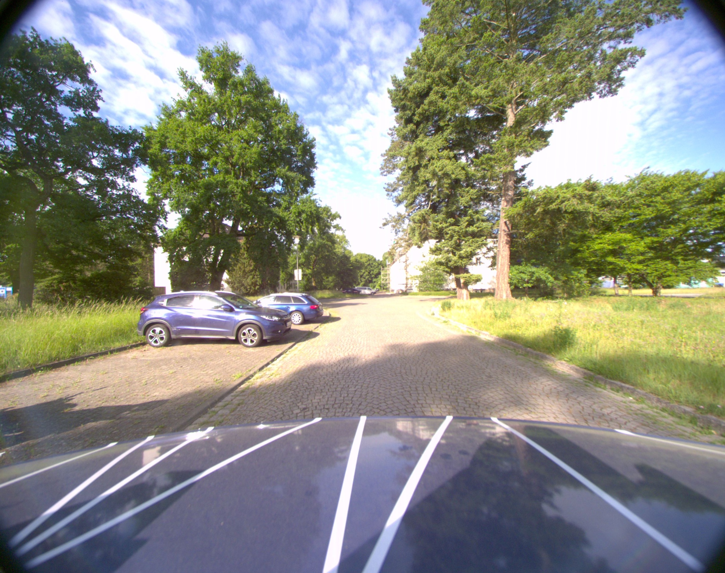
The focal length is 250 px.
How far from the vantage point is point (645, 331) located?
696 centimetres

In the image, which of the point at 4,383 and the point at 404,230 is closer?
the point at 4,383

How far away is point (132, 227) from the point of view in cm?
1714

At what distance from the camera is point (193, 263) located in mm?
25965

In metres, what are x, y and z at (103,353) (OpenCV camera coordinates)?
(-6.77, 1.65, 6.61)

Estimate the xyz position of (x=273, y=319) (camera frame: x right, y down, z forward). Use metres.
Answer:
(-2.62, 0.88, 7.42)

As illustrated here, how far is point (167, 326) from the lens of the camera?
23.1 feet

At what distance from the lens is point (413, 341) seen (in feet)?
26.1

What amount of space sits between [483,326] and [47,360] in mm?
12165

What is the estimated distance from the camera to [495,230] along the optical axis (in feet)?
71.2

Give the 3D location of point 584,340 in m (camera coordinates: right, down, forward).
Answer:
(5.07, 1.17, 5.85)

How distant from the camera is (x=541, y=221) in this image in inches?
603

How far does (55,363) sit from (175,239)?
88.3 ft

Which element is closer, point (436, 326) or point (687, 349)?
point (687, 349)

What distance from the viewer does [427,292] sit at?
4475 cm

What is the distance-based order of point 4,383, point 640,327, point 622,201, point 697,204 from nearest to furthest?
1. point 4,383
2. point 640,327
3. point 622,201
4. point 697,204

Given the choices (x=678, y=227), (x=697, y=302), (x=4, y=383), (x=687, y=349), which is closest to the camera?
(x=4, y=383)

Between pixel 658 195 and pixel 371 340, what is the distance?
28.7 m

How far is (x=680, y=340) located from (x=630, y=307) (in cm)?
747

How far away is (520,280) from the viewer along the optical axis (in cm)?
1739

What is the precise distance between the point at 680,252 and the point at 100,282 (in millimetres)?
52451

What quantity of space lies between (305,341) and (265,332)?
1.95 m

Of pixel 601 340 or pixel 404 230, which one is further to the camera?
pixel 404 230
